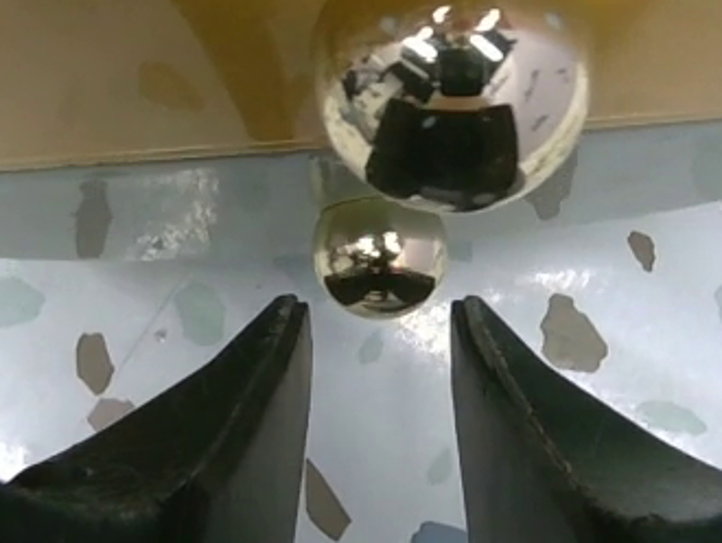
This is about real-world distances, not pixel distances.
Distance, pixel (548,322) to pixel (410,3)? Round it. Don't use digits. Fourteen centimetres.
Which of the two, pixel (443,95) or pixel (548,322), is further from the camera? Pixel (548,322).
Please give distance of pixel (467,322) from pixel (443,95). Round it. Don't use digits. Six centimetres.
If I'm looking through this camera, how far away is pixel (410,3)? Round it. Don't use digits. Eight centimetres.
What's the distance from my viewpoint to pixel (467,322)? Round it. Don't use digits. Thirteen centimetres.
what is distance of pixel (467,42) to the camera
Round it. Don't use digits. Eight centimetres.
